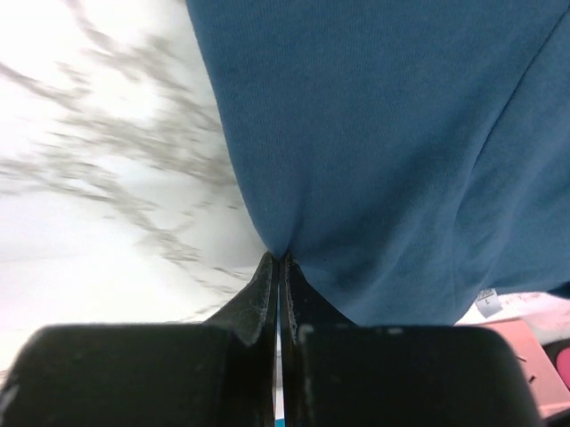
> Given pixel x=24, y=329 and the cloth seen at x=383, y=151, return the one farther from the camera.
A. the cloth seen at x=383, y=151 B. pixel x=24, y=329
B. pixel x=24, y=329
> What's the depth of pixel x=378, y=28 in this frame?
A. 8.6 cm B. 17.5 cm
A. 8.6 cm
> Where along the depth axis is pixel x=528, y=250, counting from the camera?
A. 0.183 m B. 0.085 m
A. 0.183 m
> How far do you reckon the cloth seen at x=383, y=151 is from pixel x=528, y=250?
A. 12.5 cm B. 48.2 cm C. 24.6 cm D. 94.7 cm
A. 12.5 cm
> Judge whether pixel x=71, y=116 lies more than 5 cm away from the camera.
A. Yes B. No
A. Yes
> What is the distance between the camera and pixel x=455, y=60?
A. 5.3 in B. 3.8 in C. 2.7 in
B. 3.8 in
